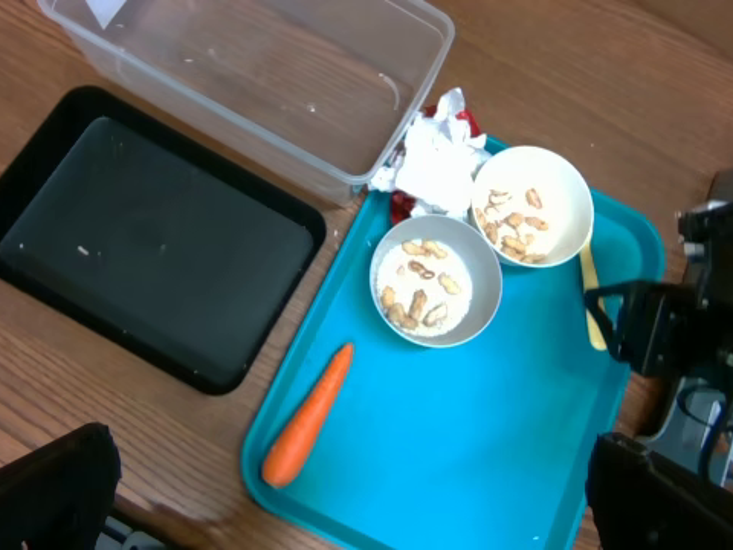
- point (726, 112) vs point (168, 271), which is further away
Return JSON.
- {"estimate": "point (726, 112)"}
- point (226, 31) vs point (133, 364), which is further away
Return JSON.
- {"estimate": "point (226, 31)"}
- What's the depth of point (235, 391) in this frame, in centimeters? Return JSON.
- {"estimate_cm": 44.4}
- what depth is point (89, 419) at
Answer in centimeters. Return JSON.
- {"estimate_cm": 42.3}
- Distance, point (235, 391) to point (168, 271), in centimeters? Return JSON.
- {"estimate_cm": 12.8}
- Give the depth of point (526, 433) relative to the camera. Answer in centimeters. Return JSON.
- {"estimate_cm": 47.2}
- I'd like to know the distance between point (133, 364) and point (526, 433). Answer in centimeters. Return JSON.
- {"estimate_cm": 36.7}
